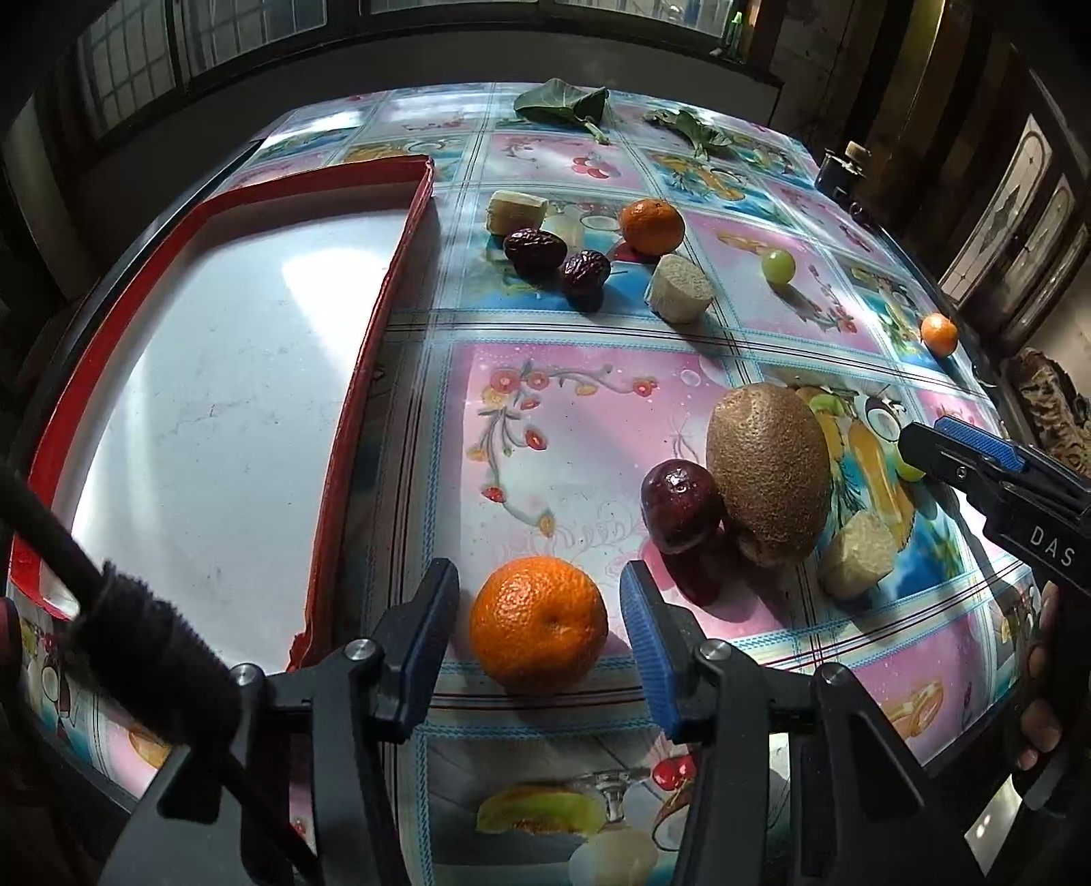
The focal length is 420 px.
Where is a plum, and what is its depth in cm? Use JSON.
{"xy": [680, 496], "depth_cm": 11.8}
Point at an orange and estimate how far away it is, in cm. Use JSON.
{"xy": [539, 610], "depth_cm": 9.2}
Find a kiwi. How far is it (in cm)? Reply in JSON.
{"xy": [767, 456], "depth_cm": 11.3}
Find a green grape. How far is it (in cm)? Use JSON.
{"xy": [778, 266], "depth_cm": 20.9}
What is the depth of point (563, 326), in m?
0.182
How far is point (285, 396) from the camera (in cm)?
14.9
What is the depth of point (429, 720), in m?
0.102
